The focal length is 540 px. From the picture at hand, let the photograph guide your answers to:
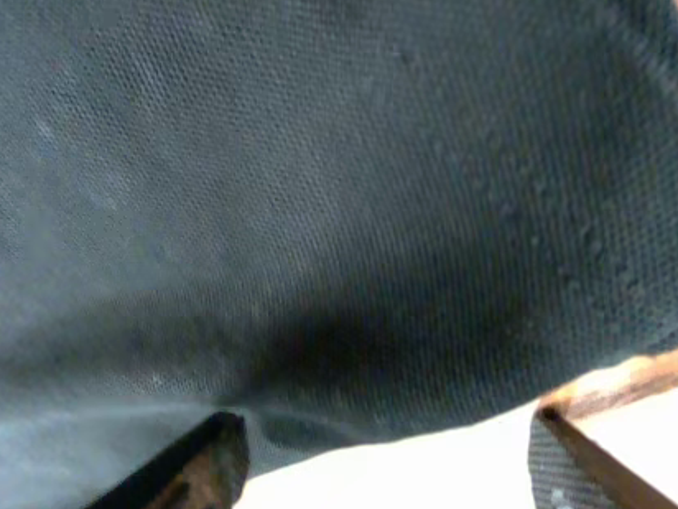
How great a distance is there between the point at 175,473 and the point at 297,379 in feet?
0.093

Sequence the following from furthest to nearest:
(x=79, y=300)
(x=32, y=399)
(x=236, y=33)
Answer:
1. (x=32, y=399)
2. (x=79, y=300)
3. (x=236, y=33)

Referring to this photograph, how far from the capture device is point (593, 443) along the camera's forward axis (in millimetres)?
75

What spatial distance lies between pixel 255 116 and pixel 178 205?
23 mm

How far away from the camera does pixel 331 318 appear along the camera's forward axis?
0.087 m

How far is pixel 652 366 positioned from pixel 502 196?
37 millimetres

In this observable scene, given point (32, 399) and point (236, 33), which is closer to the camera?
point (236, 33)

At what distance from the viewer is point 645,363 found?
0.076 meters

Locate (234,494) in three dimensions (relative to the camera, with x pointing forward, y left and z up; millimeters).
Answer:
(95, 18, -41)

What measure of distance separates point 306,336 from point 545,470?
0.045 m

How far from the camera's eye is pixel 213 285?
9.4cm

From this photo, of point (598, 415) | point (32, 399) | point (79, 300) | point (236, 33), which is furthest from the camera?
point (32, 399)

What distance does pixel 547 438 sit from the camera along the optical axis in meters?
0.084

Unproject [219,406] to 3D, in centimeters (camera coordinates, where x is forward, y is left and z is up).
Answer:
(10.8, 2.3, -3.0)

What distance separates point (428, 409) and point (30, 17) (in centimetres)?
7.9

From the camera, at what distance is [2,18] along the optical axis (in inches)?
2.84

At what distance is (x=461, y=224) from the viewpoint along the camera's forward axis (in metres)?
0.069

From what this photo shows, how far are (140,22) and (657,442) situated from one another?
3.93 inches

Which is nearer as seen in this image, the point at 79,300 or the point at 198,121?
the point at 198,121

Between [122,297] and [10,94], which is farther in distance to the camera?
[122,297]

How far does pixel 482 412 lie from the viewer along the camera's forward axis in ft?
0.277

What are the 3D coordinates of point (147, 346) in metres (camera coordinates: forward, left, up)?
(0.111, 0.038, -0.018)

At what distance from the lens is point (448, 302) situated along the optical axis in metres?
0.077
